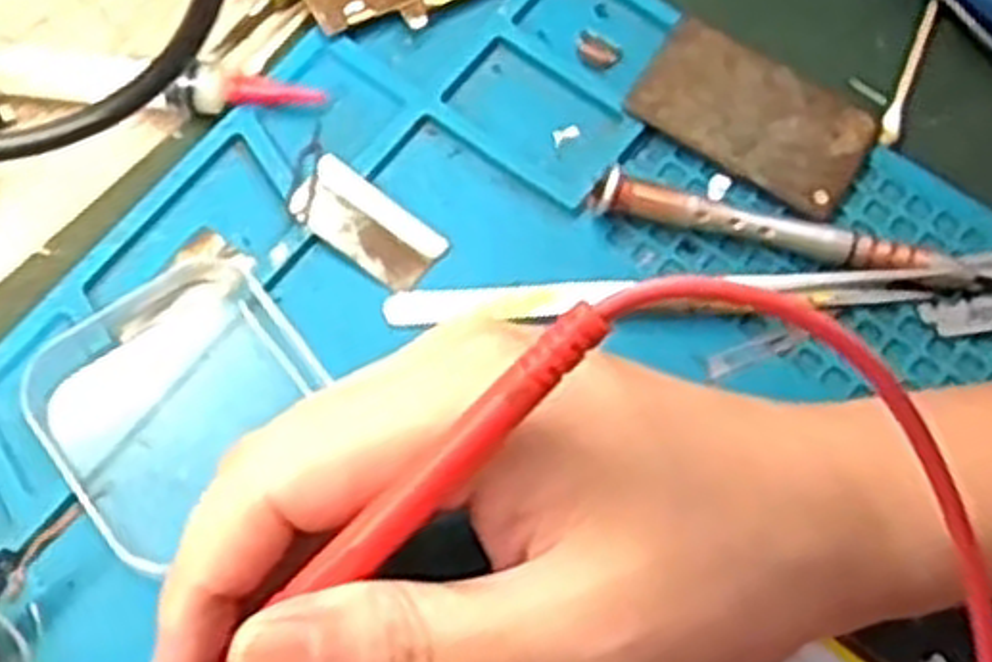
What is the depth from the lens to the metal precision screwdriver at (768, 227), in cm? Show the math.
Opposite edges: (595, 189), (943, 266)
Actual size across the view ≈ 9.0 cm
Size in pixels = √((943 − 595)² + (266 − 189)²) = 356 px
Focal length ≈ 1300 px
Depth = focal length × actual size ÷ size in pixels = 1300 × 9.0 ÷ 356 = 32.9 cm
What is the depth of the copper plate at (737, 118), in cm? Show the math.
Opposite edges: (649, 62), (859, 174)
Actual size across the view ≈ 6.3 cm
Size in pixels = √((859 − 649)² + (174 − 62)²) = 238 px
Depth = focal length × actual size ÷ size in pixels = 1300 × 6.3 ÷ 238 = 34.4 cm
